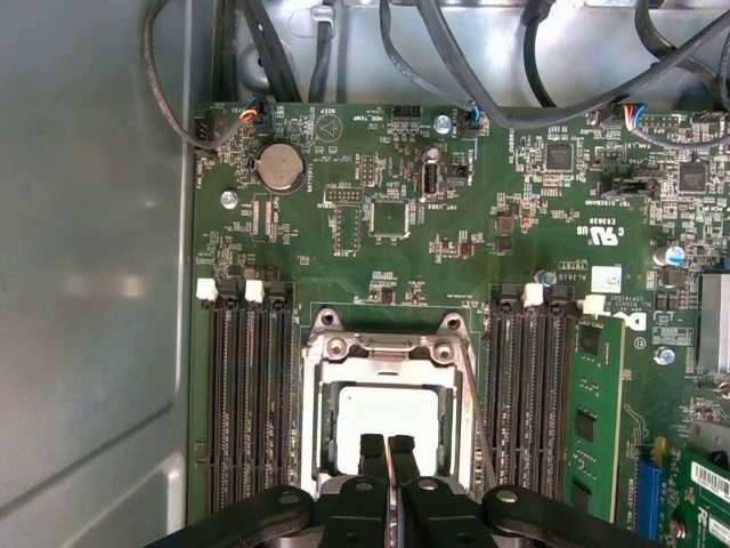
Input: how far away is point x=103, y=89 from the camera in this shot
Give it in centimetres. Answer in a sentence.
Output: Relative to the camera, point x=103, y=89 sits at a depth of 14.2 cm.
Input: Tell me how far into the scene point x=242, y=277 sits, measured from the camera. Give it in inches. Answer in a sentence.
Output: Looking through the camera, point x=242, y=277 is about 8.0 in away.
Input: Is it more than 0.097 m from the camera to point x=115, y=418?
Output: Yep
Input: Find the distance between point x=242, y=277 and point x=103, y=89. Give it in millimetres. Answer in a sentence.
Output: The Euclidean distance from point x=242, y=277 to point x=103, y=89 measures 91 mm.
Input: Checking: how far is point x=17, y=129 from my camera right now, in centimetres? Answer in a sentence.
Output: From the lens, point x=17, y=129 is about 11.0 cm away.
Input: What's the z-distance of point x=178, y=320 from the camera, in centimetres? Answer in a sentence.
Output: In camera coordinates, point x=178, y=320 has a depth of 19.8 cm.
